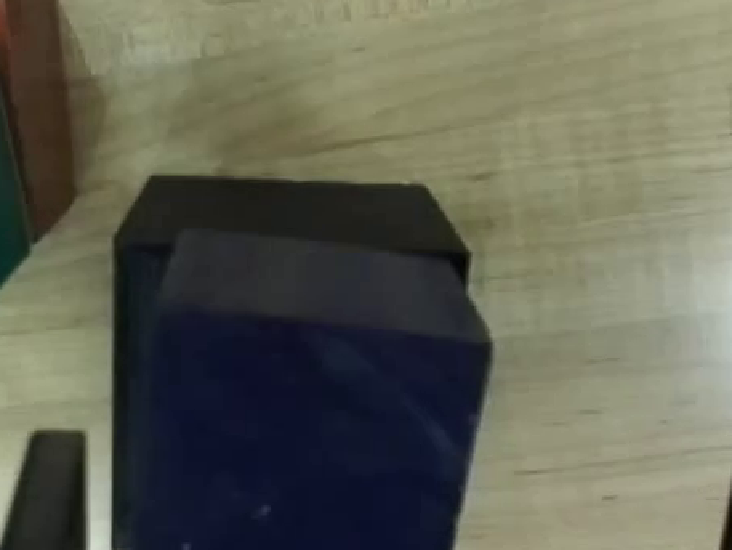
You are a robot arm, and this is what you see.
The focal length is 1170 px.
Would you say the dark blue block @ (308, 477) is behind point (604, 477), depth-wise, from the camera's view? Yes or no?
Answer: No
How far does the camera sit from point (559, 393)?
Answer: It's 301 mm away.
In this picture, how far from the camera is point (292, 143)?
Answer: 281 mm or so.
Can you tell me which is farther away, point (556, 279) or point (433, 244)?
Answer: The more distant is point (556, 279).
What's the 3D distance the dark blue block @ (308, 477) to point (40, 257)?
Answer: 138 mm
